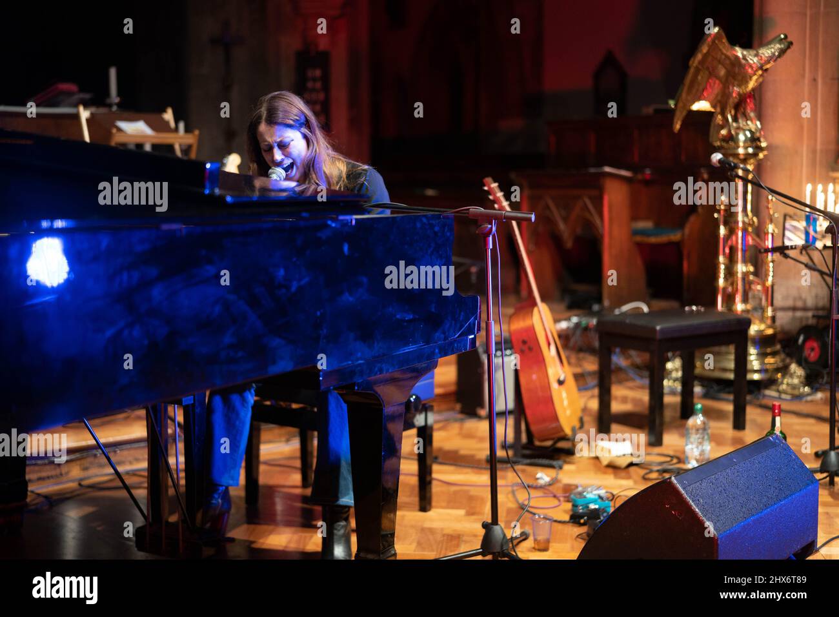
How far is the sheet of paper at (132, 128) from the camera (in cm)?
621.5
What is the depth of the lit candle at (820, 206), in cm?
478.7
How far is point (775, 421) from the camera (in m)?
3.777
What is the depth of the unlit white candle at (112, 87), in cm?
659.2
